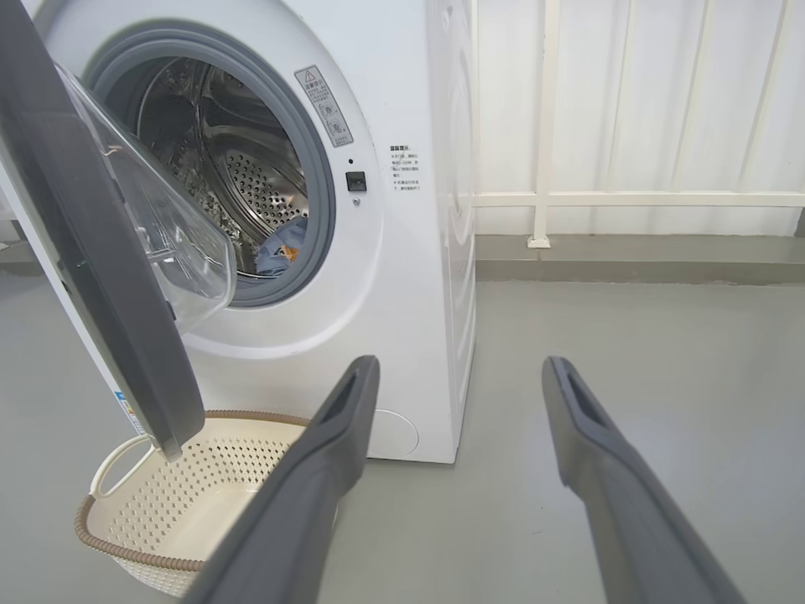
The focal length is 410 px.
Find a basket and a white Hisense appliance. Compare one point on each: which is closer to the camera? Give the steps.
Basket: pixel (158, 521), depth ≈ 55.1 cm
White Hisense appliance: pixel (285, 106), depth ≈ 41.8 cm
Depths: 41.8 < 55.1
Answer: white Hisense appliance
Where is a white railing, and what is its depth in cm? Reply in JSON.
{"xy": [766, 200], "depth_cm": 110.6}
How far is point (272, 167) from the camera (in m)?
0.730
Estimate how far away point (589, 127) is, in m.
1.106
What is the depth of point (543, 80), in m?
1.015
